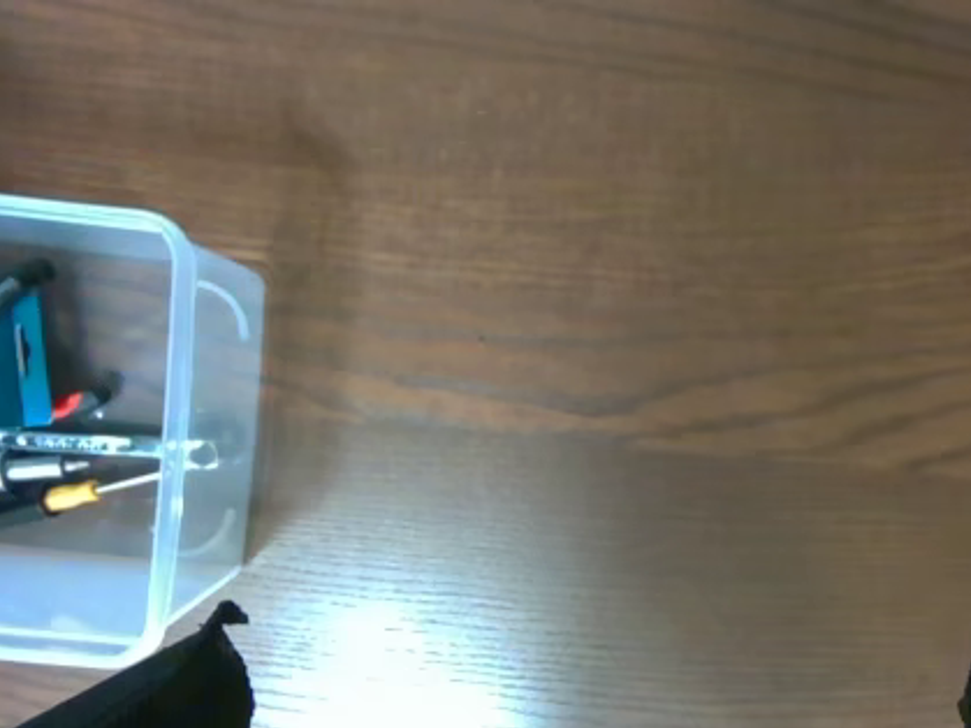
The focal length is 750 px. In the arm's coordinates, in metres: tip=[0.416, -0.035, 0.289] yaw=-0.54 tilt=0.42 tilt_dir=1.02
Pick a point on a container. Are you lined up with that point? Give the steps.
Container: pixel (63, 592)
Where the gripper would land: (599, 474)
Error right in the image ≈ -0.287 m
Error up in the image ≈ -0.067 m
Image right, in the arm's axes = (cos(yaw), sin(yaw)) = (cos(-0.54), sin(-0.54)) = (0.858, -0.514)
Image up, in the arm's axes = (-sin(yaw), cos(yaw)) = (0.514, 0.858)
Move = error right * image right + error up * image up = -0.287 * (0.858, -0.514) + (-0.067) * (0.514, 0.858) = (-0.281, 0.090) m
Target = tip + move = (0.416, -0.035) + (-0.281, 0.090) = (0.135, 0.055) m
Distance to move = sqrt((-0.281)^2 + 0.090^2) = 0.295 m
Lined up (within 0.02 m)? 0.295 >= 0.02, so no
